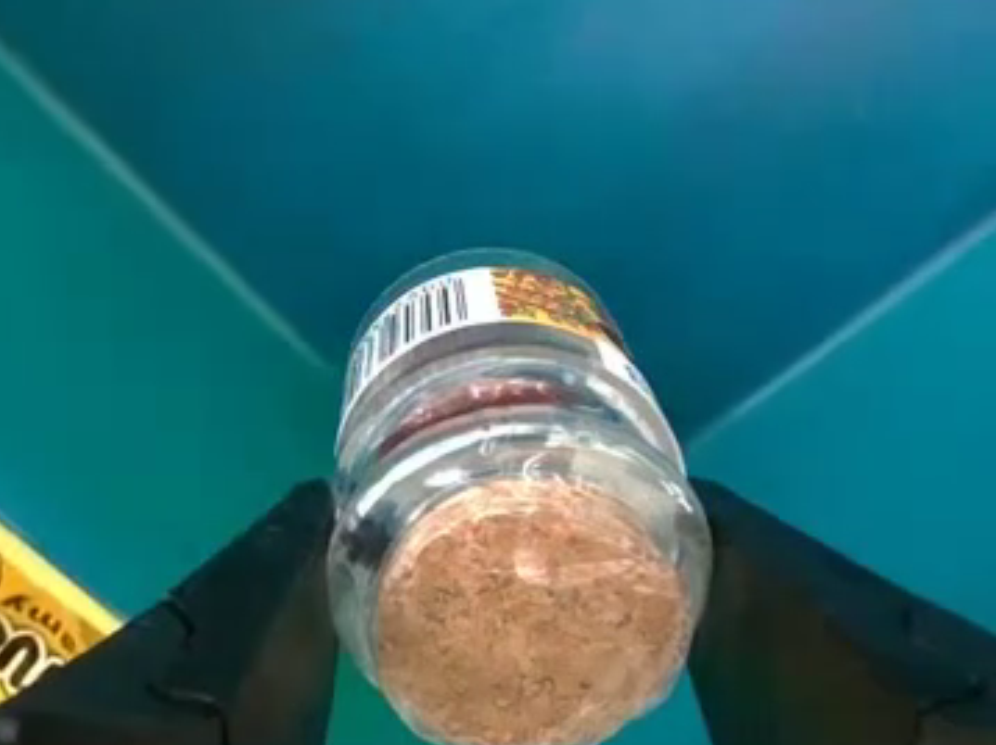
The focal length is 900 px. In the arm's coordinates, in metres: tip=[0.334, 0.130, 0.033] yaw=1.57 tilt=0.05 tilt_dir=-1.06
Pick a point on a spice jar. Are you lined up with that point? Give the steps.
Spice jar: at (518, 543)
Where the gripper would land: (514, 519)
Error right in the image ≈ -0.001 m
Error up in the image ≈ 0.013 m (measured in the arm's xy plane; from this camera angle, the point appears below the landing spot)
Image right, in the arm's axes = (cos(yaw), sin(yaw)) = (cos(1.57), sin(1.57)) = (0.001, 1.000)
Image up, in the arm's axes = (-sin(yaw), cos(yaw)) = (-1.000, 0.001)
Move = error right * image right + error up * image up = -0.001 * (0.001, 1.000) + 0.013 * (-1.000, 0.001) = (-0.013, -0.001) m
Goal = tip + move = (0.334, 0.130) + (-0.013, -0.001) = (0.321, 0.129) m
Length of the move = sqrt((-0.013)^2 + (-0.001)^2) = 0.013 m
Lined up (within 0.02 m)? 0.013 < 0.02, so yes
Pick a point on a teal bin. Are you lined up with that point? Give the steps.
Teal bin: at (48, 115)
Where the gripper would land: (514, 519)
Error right in the image ≈ -0.070 m
Error up in the image ≈ 0.044 m
Image right, in the arm's axes = (cos(yaw), sin(yaw)) = (cos(1.57), sin(1.57)) = (0.001, 1.000)
Image up, in the arm's axes = (-sin(yaw), cos(yaw)) = (-1.000, 0.001)
Move = error right * image right + error up * image up = -0.070 * (0.001, 1.000) + 0.044 * (-1.000, 0.001) = (-0.044, -0.070) m
Goal = tip + move = (0.334, 0.130) + (-0.044, -0.070) = (0.290, 0.060) m
Length of the move = sqrt((-0.044)^2 + (-0.070)^2) = 0.083 m
Lined up (within 0.02 m)? 0.083 >= 0.02, so no
